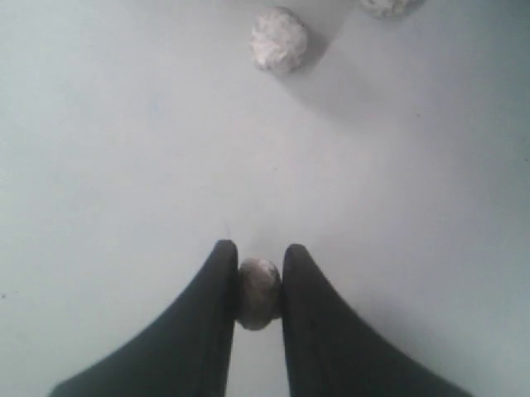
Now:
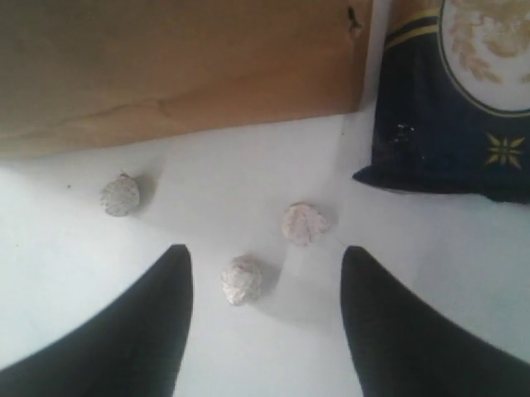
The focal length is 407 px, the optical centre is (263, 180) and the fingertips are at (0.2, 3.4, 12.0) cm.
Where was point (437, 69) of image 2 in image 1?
out of view
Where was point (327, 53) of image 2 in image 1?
out of view
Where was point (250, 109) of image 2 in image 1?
out of view
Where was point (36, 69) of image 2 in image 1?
out of view
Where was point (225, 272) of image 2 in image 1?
[265, 17]
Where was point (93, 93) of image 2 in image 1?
out of view
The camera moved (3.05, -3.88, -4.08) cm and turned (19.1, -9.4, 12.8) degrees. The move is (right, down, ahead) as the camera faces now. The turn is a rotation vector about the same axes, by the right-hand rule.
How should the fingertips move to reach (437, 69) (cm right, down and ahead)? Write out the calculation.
In image 1: out of view, so can't triangulate
Depth by eye ≈ 15.6 cm
Right of the camera = (x - centre x) · depth / focal length = (437 - 263) · 15.6 / 407 = 6.7 cm
Down from the camera = (y - centre y) · depth / focal length = (69 - 180) · 15.6 / 407 = -4.3 cm
From the fingertips = (right, down, depth) - fingertips = (6.7, -4.3, 15.6) - (0.2, 3.4, 12.0) = (6.5, -7.7, 3.6) cm
Would the fingertips close on that exact spot? no
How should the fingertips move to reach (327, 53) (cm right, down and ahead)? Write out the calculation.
In image 1: out of view, so can't triangulate
Depth by eye ≈ 12.8 cm
Right of the camera = (x - centre x) · depth / focal length = (327 - 263) · 12.8 / 407 = 2.0 cm
Down from the camera = (y - centre y) · depth / focal length = (53 - 180) · 12.8 / 407 = -4.0 cm
From the fingertips = (right, down, depth) - fingertips = (2.0, -4.0, 12.8) - (0.2, 3.4, 12.0) = (1.8, -7.4, 0.8) cm
Would the fingertips close on that exact spot? no
